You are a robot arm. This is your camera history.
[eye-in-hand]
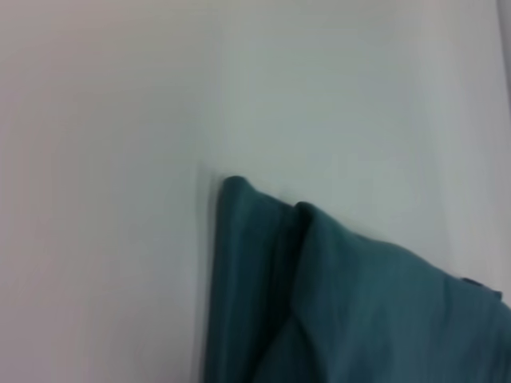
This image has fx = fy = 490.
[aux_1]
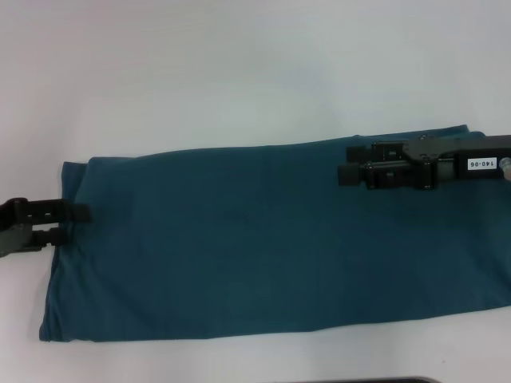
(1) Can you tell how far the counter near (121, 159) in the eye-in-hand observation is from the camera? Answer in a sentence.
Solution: The counter near (121, 159) in the eye-in-hand observation lies at roughly 17.7 cm from the camera.
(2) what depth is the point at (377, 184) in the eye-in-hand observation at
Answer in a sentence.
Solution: Seen from the camera, the point at (377, 184) in the eye-in-hand observation lies at a depth of 36.3 cm.
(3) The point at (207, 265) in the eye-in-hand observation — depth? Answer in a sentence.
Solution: The estimated depth of the point at (207, 265) in the eye-in-hand observation from the camera is 20.4 cm.
